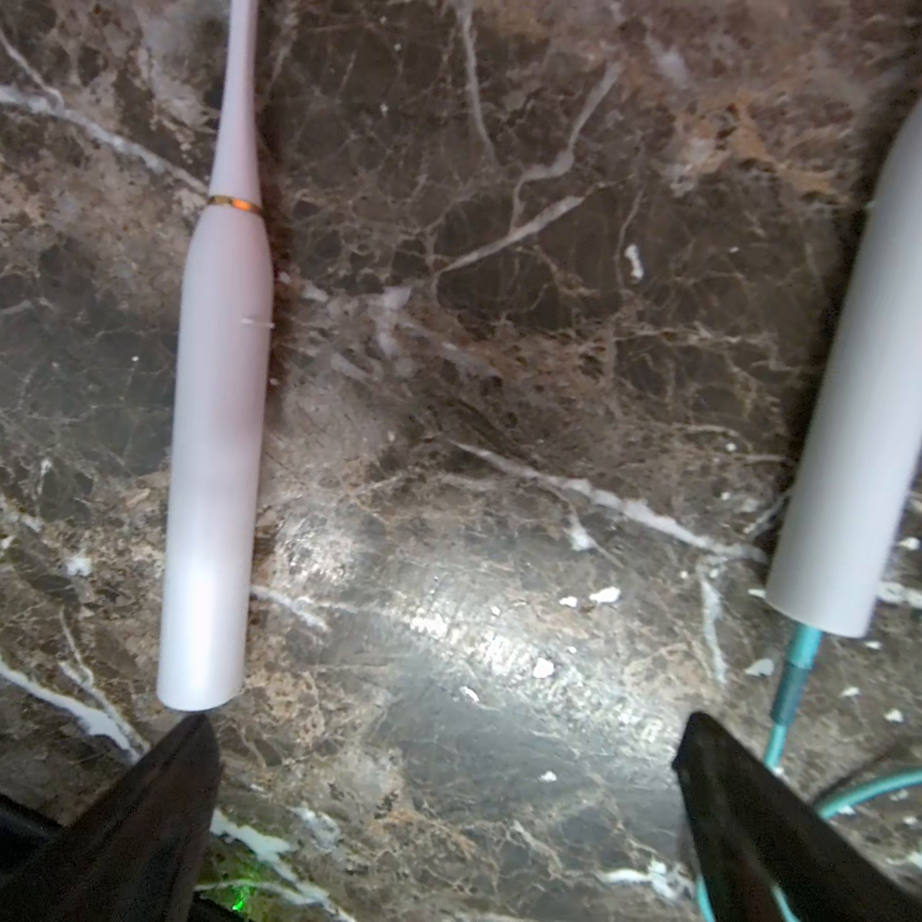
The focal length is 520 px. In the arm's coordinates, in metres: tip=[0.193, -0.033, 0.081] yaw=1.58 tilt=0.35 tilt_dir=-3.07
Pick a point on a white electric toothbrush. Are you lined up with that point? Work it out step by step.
White electric toothbrush: at (889, 376)
Going straight down, the gripper lands at: (448, 587)
Error right in the image ≈ 0.113 m
Error up in the image ≈ 0.062 m
Image right, in the arm's axes = (cos(yaw), sin(yaw)) = (cos(1.58), sin(1.58)) = (-0.009, 1.000)
Image up, in the arm's axes = (-sin(yaw), cos(yaw)) = (-1.000, -0.009)
Move = error right × image right + error up × image up = 0.113 × (-0.009, 1.000) + 0.062 × (-1.000, -0.009) = (-0.063, 0.112) m
New position = tip + move = (0.193, -0.033) + (-0.063, 0.112) = (0.130, 0.079) m
Distance to move = √((-0.063)² + 0.112²) = 0.129 m
Lined up (within 0.02 m)? 0.129 ≥ 0.02, so no
